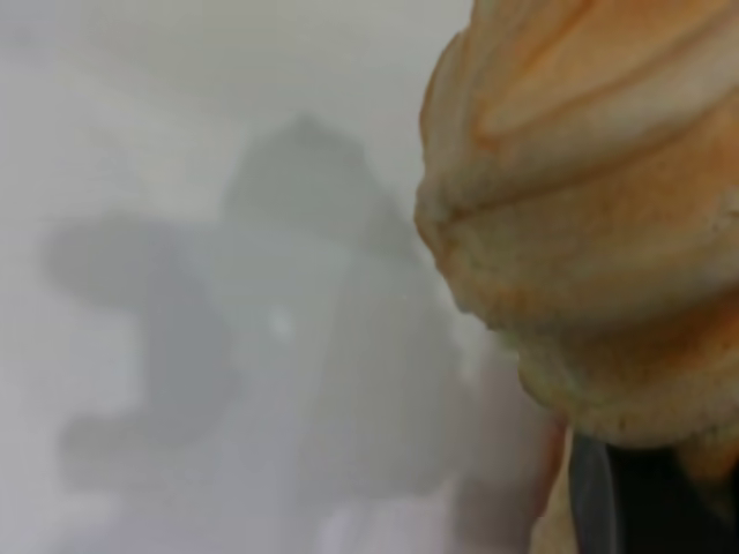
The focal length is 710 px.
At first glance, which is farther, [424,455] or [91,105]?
[424,455]

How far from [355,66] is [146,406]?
0.501 ft

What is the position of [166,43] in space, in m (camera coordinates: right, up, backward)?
(-0.078, 0.089, -0.263)

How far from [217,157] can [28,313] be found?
0.281 ft

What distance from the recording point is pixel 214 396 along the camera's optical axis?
0.26 metres

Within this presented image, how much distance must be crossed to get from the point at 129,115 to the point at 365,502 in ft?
0.56

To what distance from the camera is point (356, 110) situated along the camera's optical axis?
0.923ft

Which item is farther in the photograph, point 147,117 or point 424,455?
point 424,455

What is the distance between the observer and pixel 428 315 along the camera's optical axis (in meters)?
0.28

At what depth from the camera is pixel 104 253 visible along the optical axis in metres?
0.25

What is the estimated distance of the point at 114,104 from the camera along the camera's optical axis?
0.842 feet

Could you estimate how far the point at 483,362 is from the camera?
291mm

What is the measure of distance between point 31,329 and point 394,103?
0.16 metres

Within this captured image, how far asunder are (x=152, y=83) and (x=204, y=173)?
3.7 cm

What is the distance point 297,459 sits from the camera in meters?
0.27

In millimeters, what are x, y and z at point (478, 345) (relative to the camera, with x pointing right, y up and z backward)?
(42, -25, -291)

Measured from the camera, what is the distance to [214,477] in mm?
259

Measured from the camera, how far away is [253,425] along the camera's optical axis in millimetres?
264

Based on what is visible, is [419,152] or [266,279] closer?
[266,279]

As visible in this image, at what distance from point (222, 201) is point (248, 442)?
9.1 cm

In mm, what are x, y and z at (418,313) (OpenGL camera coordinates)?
(17, -11, -284)
